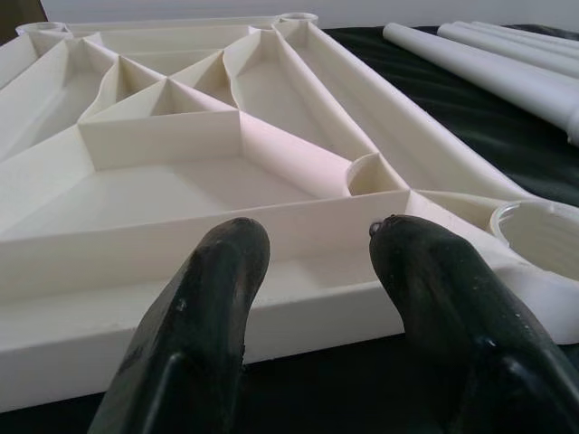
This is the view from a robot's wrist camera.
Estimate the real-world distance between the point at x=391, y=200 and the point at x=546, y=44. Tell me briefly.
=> The point at x=546, y=44 lies at a distance from the point at x=391, y=200 of about 45.3 centimeters.
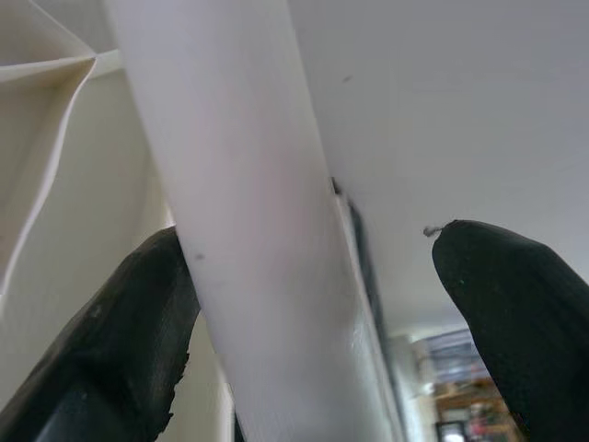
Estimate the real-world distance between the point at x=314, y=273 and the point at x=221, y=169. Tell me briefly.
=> The point at x=221, y=169 lies at a distance from the point at x=314, y=273 of about 2.7 centimeters.
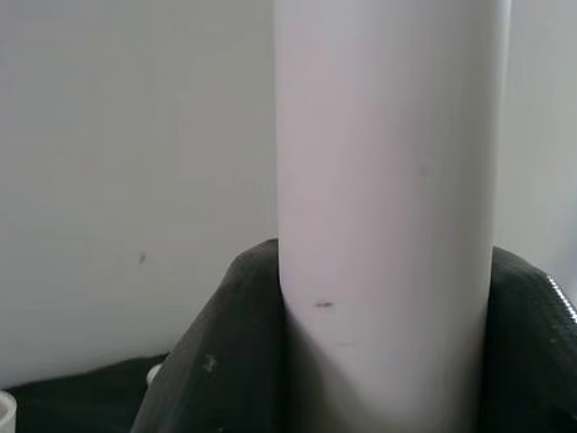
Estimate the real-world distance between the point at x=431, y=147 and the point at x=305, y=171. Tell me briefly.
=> The point at x=305, y=171 lies at a distance from the point at x=431, y=147 of about 1.7 centimeters.
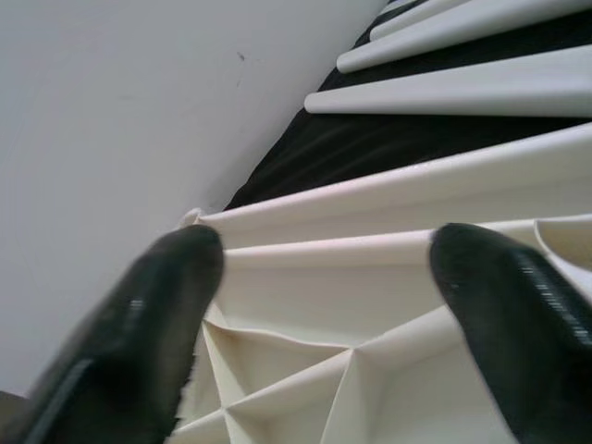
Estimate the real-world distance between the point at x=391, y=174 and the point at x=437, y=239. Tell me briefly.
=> The point at x=437, y=239 lies at a distance from the point at x=391, y=174 of about 17.9 centimeters.
